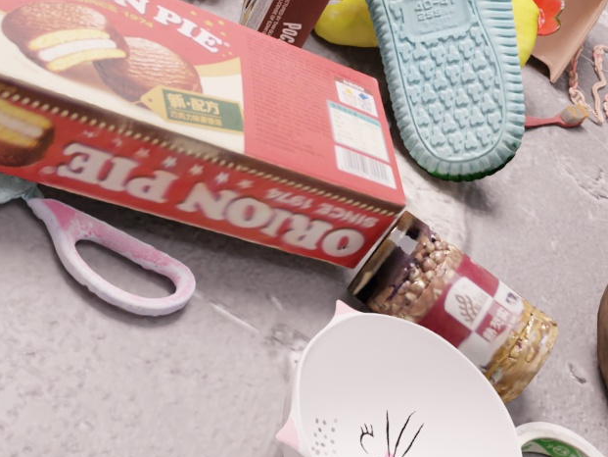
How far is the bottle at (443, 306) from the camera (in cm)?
49.4
